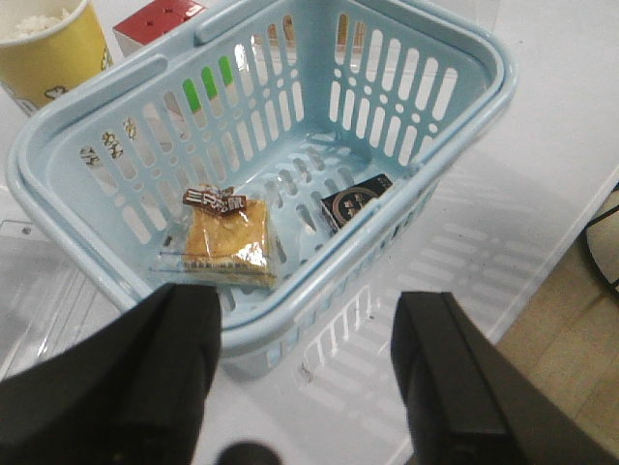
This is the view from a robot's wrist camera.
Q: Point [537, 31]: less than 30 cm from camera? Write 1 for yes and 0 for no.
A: 0
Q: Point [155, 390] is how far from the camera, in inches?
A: 3
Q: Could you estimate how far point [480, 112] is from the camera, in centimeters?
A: 31
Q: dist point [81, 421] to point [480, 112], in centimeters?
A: 29
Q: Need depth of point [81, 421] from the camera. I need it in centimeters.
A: 7
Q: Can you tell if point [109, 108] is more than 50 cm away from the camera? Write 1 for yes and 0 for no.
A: 0
